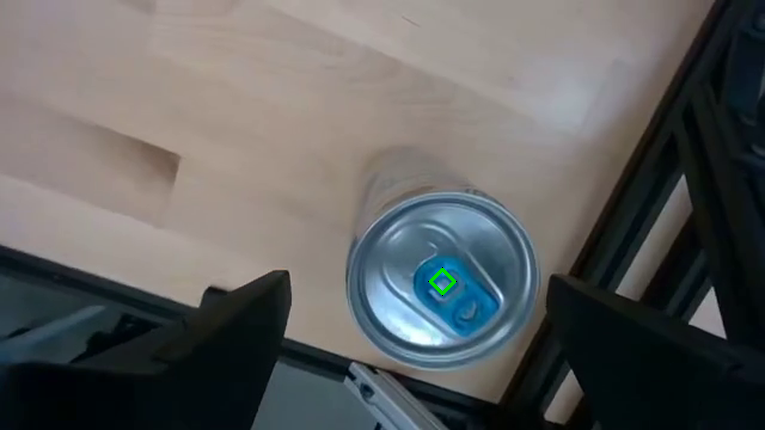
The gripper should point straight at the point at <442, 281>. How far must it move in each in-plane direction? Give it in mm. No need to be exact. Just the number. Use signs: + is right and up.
(5, 3)
